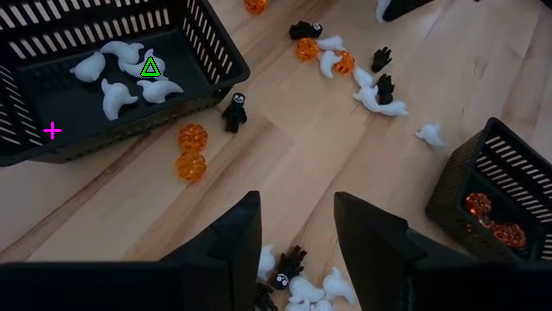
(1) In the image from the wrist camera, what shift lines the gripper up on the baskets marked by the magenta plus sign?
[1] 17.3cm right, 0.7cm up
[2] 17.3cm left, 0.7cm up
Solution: [2] 17.3cm left, 0.7cm up
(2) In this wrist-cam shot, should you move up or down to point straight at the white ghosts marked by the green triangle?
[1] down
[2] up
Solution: [2] up
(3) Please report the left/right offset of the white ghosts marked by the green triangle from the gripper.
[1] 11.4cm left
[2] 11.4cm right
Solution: [1] 11.4cm left
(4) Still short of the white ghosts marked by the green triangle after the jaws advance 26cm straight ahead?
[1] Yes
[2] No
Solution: [2] No
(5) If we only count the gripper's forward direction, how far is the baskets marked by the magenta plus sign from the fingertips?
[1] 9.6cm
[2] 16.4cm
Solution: [1] 9.6cm
